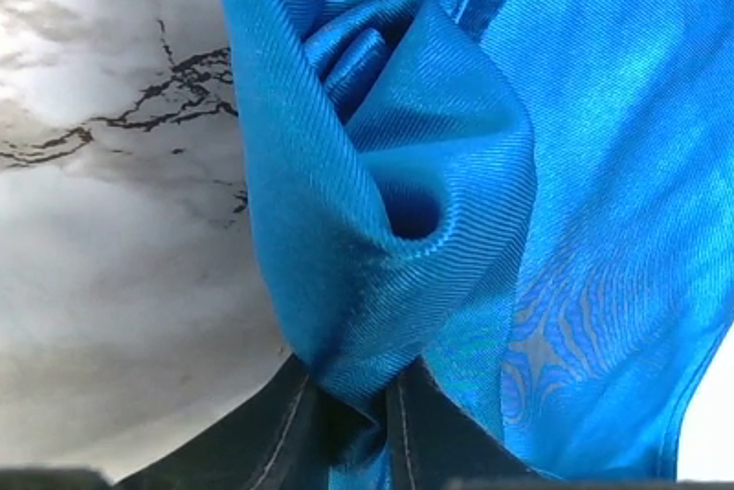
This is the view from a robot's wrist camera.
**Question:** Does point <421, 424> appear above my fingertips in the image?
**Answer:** No.

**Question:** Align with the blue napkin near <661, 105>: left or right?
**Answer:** Right.

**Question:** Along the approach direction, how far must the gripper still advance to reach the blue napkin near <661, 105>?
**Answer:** 6.1 centimetres.

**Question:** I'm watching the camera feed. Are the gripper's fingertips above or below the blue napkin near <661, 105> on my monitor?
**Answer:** Below.

